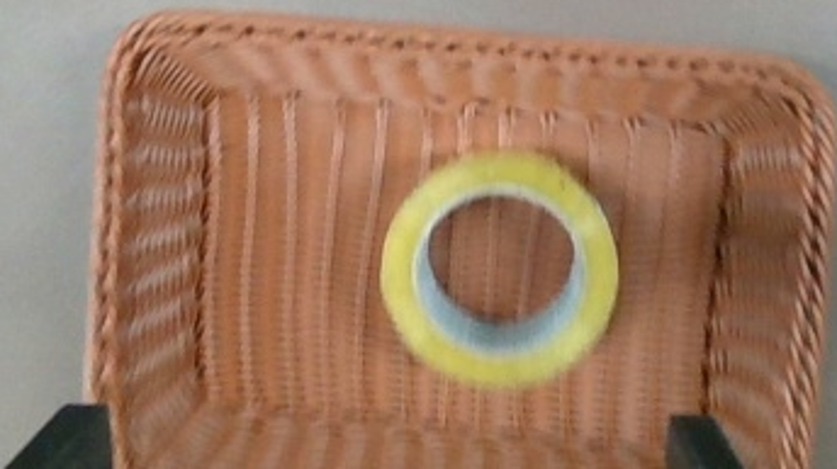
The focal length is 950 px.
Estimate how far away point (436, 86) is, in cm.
47.4
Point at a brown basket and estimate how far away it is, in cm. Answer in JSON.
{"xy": [266, 142], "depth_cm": 50.4}
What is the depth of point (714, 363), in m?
0.49
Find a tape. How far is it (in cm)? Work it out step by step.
Location: (478, 353)
Opposite edges: (500, 151), (500, 387)
Span in pixels = 387 - 151 = 236 px
Physical span ≈ 11.5 cm
Distance = focal length × physical span / span in pixels = 950 × 11.5 / 236 = 46.3 cm
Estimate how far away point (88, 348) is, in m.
0.45
